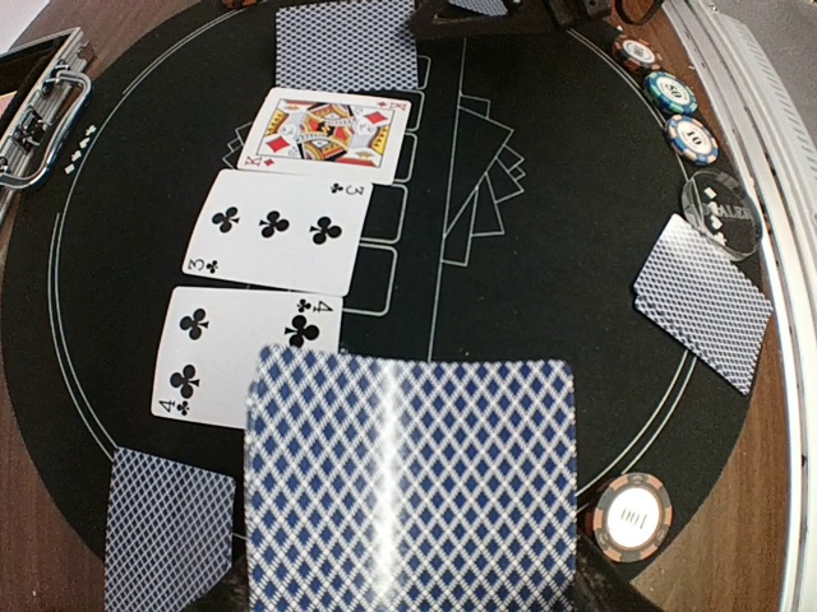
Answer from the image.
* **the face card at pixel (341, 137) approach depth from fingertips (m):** 0.17
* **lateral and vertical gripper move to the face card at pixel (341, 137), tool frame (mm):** left 45, up 87
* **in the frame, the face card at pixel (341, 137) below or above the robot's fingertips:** above
